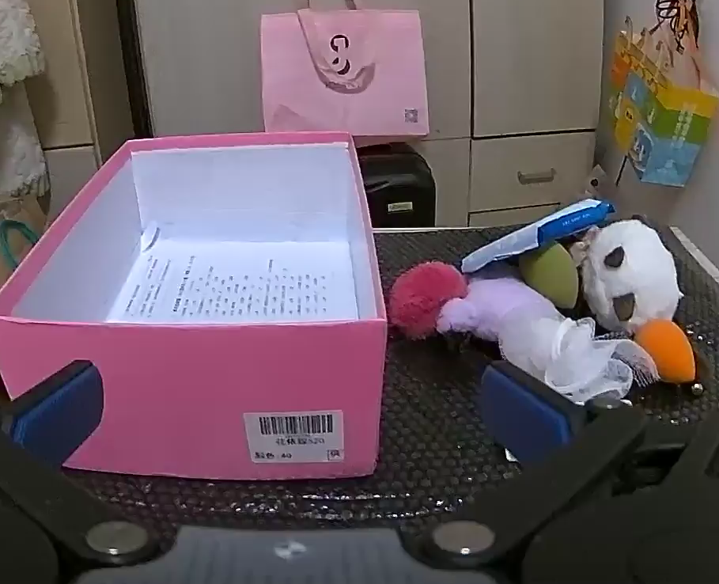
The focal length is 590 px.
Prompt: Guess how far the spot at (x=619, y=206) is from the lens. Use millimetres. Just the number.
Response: 1316

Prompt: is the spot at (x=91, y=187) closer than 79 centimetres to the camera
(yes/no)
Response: Yes

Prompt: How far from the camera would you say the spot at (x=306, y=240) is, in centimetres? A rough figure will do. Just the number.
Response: 55

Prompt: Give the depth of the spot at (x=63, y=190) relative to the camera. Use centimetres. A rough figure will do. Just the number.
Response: 130

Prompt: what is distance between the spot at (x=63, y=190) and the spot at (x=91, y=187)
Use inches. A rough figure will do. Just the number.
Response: 41

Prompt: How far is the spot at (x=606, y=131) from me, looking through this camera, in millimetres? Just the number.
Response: 1316

